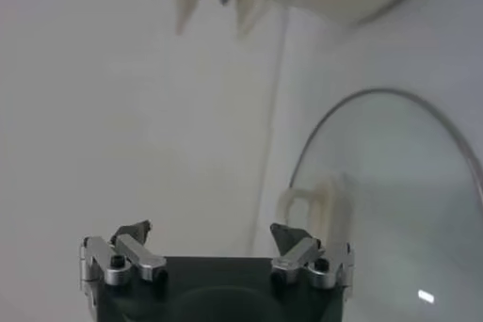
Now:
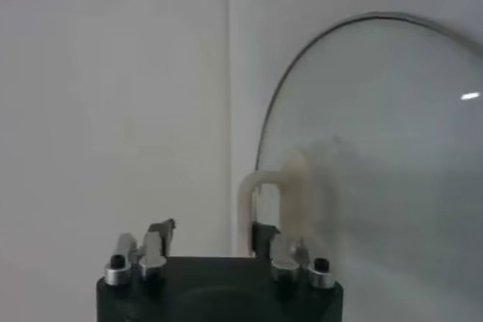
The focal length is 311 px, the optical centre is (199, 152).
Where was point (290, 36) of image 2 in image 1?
[331, 93]
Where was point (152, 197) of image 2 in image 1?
[197, 196]
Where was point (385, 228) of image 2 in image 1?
[373, 246]
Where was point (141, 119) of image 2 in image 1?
[199, 131]
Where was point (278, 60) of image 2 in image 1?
[319, 109]
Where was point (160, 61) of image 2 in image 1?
[221, 87]
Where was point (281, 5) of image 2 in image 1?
[327, 67]
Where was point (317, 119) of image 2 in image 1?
[341, 161]
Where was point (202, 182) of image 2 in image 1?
[241, 191]
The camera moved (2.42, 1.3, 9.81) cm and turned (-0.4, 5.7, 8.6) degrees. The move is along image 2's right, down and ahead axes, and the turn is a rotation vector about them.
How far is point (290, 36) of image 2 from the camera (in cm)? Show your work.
In image 1: (331, 93)
Lens distortion: small
Without the rotation = (331, 93) rotated by (0.4, -5.7, -8.6) degrees = (286, 77)
Disparity in y = 77 - 36 = 41 px
Pixels from centre = 77 - 152 = -75 px
Depth = (focal length * move down - pixels from centre * move ahead) / disparity = (311 * 1.3 - (-75) * 9.81) / 41 = (404.3 - (-735.75)) / 41 = 1140.05 / 41 = 27.8 cm
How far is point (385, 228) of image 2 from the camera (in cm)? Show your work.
In image 1: (373, 246)
Lens distortion: small
Without the rotation = (373, 246) rotated by (0.4, -5.7, -8.6) degrees = (345, 216)
Disparity in x = 345 - 385 = -40 px
Pixels from centre = 345 - 199 = 146 px
Depth = (focal length * move right - pixels from centre * move ahead) / disparity = (311 * 2.42 - 146 * 9.81) / (-40) = (752.62 - 1432.26) / (-40) = -679.64 / (-40) = 17.0 cm
